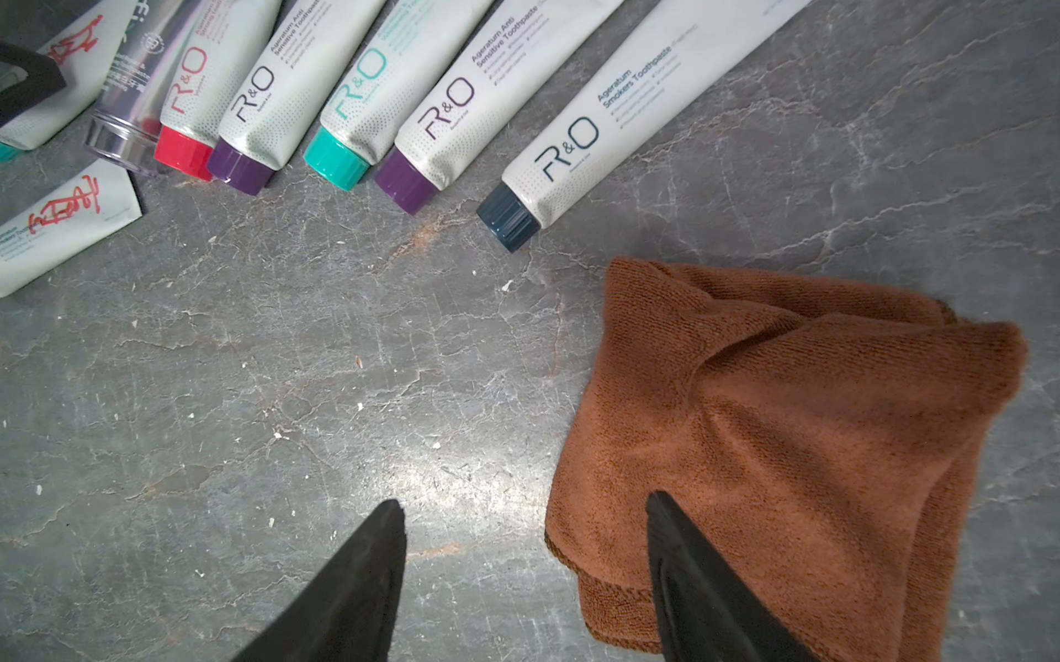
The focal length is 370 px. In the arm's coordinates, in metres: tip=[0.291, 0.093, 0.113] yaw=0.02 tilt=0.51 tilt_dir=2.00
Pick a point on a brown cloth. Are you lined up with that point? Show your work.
Brown cloth: pixel (800, 401)
Where the gripper would land: (566, 431)
Gap right in the picture ≈ 0.095 m
Gap up in the picture ≈ 0.023 m
Picture right, in the arm's axes = (cos(yaw), sin(yaw)) = (cos(0.02), sin(0.02)) = (1.000, 0.020)
Picture up, in the arm's axes = (-sin(yaw), cos(yaw)) = (-0.020, 1.000)
Move = gap right × picture right + gap up × picture up = 0.095 × (1.000, 0.020) + 0.023 × (-0.020, 1.000) = (0.095, 0.025) m
Target = tip + move = (0.291, 0.093) + (0.095, 0.025) = (0.386, 0.118) m
Length of the move = √(0.095² + 0.025²) = 0.098 m
Lined up (within 0.02 m)? 0.098 ≥ 0.02, so no
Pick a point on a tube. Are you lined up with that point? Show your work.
Tube: pixel (531, 33)
Where the gripper would land: (566, 431)
Gap right in the picture ≈ -0.016 m
Gap up in the picture ≈ 0.181 m
Picture right, in the arm's axes = (cos(yaw), sin(yaw)) = (cos(0.02), sin(0.02)) = (1.000, 0.020)
Picture up, in the arm's axes = (-sin(yaw), cos(yaw)) = (-0.020, 1.000)
Move = gap right × picture right + gap up × picture up = -0.016 × (1.000, 0.020) + 0.181 × (-0.020, 1.000) = (-0.020, 0.181) m
Target = tip + move = (0.291, 0.093) + (-0.020, 0.181) = (0.271, 0.274) m
Length of the move = √((-0.020)² + 0.181²) = 0.182 m
Lined up (within 0.02 m)? 0.182 ≥ 0.02, so no
